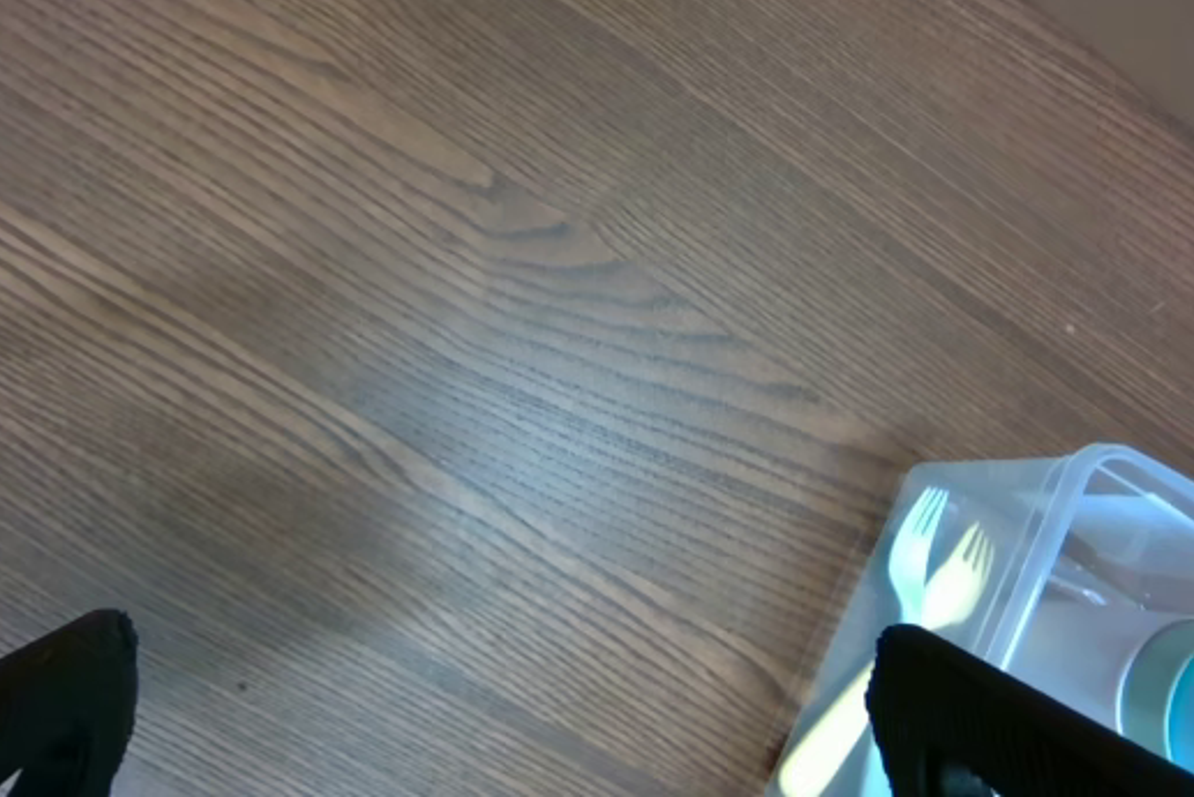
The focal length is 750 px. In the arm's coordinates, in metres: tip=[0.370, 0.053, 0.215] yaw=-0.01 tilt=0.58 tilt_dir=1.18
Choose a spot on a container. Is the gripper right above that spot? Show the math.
Container: at (1114, 539)
Going straight down, the gripper lands at: (380, 505)
Offset right in the image ≈ 0.333 m
Offset up in the image ≈ -0.016 m
Image right, in the arm's axes = (cos(yaw), sin(yaw)) = (cos(-0.01), sin(-0.01)) = (1.000, -0.010)
Image up, in the arm's axes = (-sin(yaw), cos(yaw)) = (0.010, 1.000)
Move = offset right × image right + offset up × image up = 0.333 × (1.000, -0.010) + (-0.016) × (0.010, 1.000) = (0.333, -0.019) m
Goal = tip + move = (0.370, 0.053) + (0.333, -0.019) = (0.703, 0.034) m
Length of the move = √(0.333² + (-0.019)²) = 0.334 m
Lined up (within 0.02 m)? 0.334 ≥ 0.02, so no
